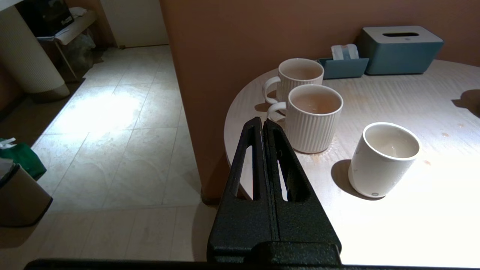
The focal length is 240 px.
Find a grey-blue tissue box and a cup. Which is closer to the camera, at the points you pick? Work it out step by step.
Grey-blue tissue box: pixel (400, 48), depth ≈ 60.8 cm
Cup: pixel (389, 146), depth ≈ 37.7 cm
Depths: 37.7 < 60.8
Closer to the camera: cup
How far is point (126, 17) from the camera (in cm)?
238.9
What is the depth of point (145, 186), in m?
1.295
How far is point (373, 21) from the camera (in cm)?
67.6
